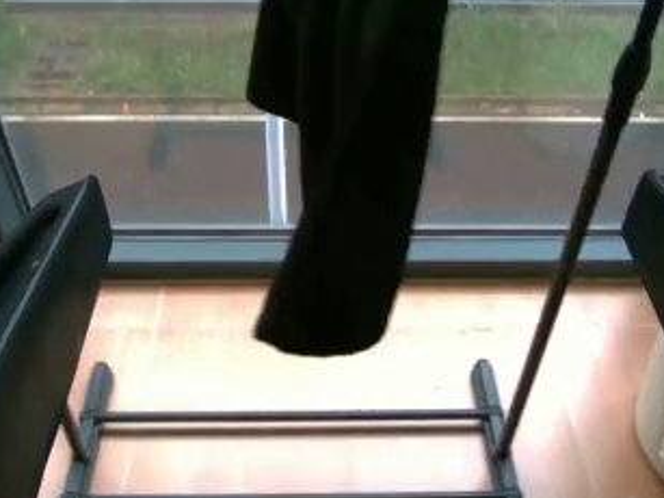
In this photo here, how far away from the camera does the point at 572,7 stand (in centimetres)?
129.0

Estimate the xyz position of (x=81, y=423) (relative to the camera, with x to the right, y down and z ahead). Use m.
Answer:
(-0.477, 0.330, 1.338)

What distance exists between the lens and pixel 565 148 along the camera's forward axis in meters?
1.520

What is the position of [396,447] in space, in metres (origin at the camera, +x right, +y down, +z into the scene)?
(0.121, 0.372, 1.343)

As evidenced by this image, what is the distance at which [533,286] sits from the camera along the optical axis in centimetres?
164.5

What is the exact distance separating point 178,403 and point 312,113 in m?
0.901

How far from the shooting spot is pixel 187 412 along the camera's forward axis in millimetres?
1361

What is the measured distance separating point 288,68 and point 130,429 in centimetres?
82.5

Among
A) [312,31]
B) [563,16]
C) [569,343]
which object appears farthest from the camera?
[569,343]

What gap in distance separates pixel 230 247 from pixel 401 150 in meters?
1.128

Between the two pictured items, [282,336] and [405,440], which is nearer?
[282,336]

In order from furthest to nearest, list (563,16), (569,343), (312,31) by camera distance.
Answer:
1. (569,343)
2. (563,16)
3. (312,31)

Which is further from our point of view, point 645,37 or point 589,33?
point 589,33

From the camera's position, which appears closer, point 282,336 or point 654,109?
point 282,336

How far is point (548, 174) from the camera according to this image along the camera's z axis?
1569 mm

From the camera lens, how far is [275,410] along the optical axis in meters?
1.401

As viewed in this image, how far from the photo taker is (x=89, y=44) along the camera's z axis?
1317mm

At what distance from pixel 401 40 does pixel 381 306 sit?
0.249m

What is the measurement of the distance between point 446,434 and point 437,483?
0.106m

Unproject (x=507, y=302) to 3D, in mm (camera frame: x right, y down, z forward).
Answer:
(396, 119, 1610)

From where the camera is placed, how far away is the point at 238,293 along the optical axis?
1.614 m

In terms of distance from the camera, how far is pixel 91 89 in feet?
4.545

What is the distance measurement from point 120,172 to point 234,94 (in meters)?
0.330
